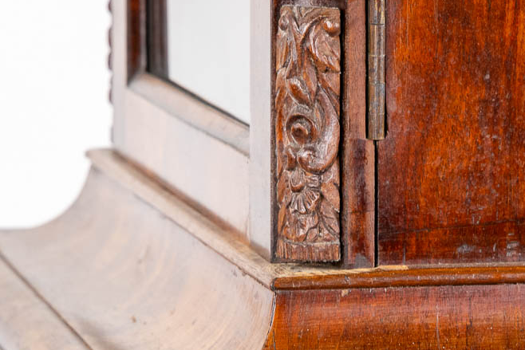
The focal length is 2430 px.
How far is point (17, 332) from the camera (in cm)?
110.5
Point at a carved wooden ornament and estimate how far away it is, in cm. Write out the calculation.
Location: (307, 134)
Endpoints: (307, 7), (307, 261)
Apparent size = 261 - 7 = 254 px
Real size ≈ 9.8 cm
Depth = focal length * real size / apparent size = 2430 * 9.8 / 254 = 93.8 cm
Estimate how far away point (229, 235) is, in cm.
101.5
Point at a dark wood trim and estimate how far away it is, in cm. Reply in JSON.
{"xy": [521, 274], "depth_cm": 95.6}
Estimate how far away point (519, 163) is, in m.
0.959
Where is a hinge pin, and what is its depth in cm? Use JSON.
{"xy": [376, 68], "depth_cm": 93.5}
